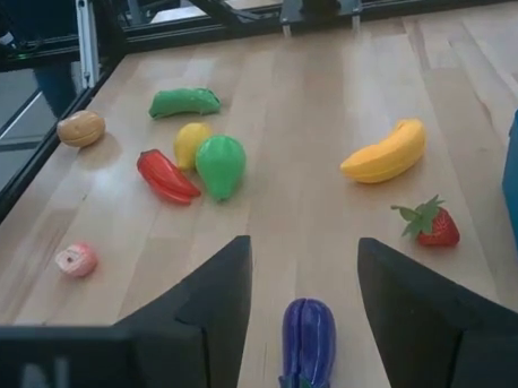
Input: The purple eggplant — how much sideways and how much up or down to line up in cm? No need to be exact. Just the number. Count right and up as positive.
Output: (1, -10)
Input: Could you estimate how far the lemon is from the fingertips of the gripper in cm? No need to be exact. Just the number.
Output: 29
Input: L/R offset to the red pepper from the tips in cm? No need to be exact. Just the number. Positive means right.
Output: -12
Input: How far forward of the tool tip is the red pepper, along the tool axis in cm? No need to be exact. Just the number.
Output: 26
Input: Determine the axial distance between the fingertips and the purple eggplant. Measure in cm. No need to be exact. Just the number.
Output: 8
